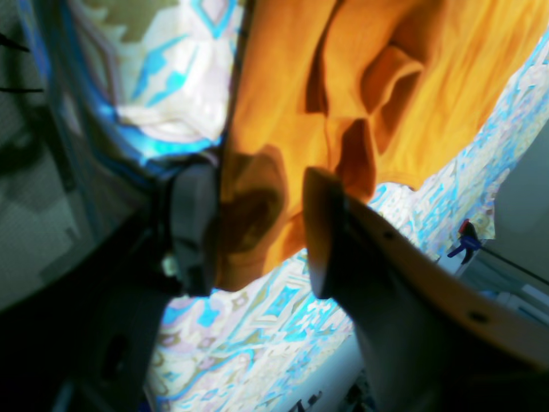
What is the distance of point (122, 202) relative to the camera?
0.335ft

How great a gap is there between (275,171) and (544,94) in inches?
22.05

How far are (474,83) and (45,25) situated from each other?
26.0cm

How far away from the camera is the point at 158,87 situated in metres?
0.086

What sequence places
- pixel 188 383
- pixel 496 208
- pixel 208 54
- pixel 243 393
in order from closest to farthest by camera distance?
pixel 208 54 < pixel 188 383 < pixel 243 393 < pixel 496 208

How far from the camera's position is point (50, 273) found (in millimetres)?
892

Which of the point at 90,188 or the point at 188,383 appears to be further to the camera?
the point at 188,383

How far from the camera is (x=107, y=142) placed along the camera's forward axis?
9.1cm

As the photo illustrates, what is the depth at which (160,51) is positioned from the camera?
82 millimetres

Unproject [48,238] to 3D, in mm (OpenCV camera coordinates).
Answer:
(-636, 93, 836)

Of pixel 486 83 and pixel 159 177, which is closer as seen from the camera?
pixel 159 177

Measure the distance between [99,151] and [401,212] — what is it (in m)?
0.288

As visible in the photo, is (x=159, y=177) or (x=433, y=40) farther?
(x=433, y=40)

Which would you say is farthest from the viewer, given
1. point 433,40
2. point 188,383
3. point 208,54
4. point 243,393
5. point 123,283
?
point 243,393

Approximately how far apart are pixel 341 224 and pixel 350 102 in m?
0.067

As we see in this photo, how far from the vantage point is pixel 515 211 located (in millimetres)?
700

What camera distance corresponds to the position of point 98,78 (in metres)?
0.080

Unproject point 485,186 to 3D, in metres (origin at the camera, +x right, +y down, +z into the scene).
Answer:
(0.386, -0.036, 0.601)

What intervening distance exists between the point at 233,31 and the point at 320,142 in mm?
57

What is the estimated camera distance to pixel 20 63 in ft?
1.998

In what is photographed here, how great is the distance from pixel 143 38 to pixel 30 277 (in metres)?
1.061

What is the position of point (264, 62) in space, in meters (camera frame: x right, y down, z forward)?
(-0.003, -0.046, 0.100)

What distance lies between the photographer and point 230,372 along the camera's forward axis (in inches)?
9.35
